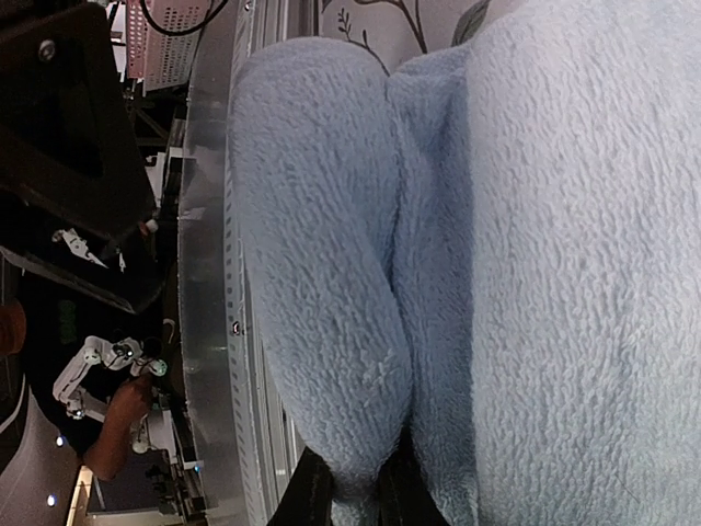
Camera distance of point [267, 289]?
Depth: 7.8 centimeters.

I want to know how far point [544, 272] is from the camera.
Point [544, 272] sits about 6.5 centimeters away.

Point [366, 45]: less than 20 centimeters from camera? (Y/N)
Y

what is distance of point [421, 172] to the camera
I'd say 8.6 centimeters.

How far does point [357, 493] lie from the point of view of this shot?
It's 7.5 centimeters away.

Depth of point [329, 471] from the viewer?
Point [329, 471] sits about 7.3 centimeters away.

